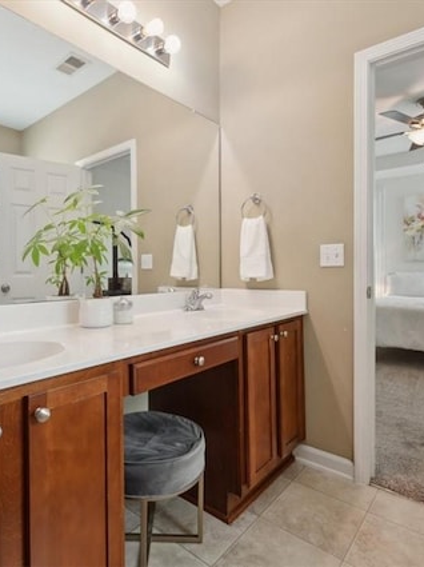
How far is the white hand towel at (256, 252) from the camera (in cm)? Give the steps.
Opposite edges: (249, 217), (258, 281)
Actual size ≈ 35.8 cm
Size in pixels = √((258 − 249)² + (281 − 217)²) = 65 px
Focal length ≈ 370 px
Depth = focal length × actual size / size in pixels = 370 × 35.8 / 65 = 203.8 cm
